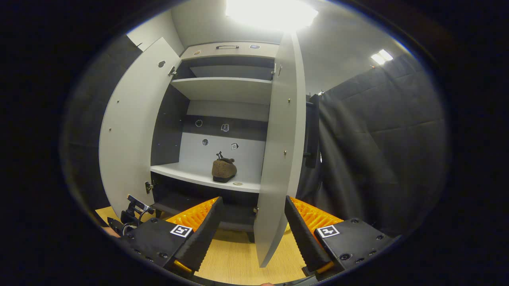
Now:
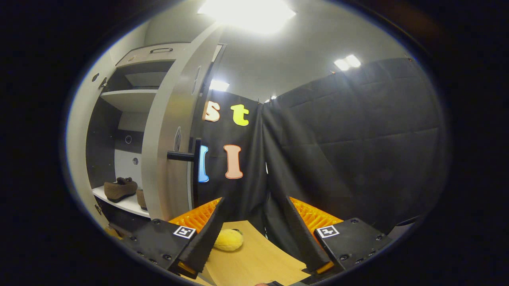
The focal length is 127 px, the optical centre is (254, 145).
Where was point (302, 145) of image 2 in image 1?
[355, 134]
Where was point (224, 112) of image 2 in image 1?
hidden
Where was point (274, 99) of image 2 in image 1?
[325, 92]
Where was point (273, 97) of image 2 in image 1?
[324, 90]
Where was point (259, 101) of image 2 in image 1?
[311, 95]
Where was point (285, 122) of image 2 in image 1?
[338, 113]
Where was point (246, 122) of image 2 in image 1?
hidden
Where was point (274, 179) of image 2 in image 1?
[327, 167]
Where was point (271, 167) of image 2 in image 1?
[325, 155]
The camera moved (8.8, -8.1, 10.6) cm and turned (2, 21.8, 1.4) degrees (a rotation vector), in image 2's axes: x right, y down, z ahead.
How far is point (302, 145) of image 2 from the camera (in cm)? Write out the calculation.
Match in image 1: (355, 134)
Lens distortion: too large to triangulate
Depth ~ 89.0 cm
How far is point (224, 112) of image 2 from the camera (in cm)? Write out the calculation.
Match in image 1: hidden, so can't triangulate
Depth ~ 114.3 cm
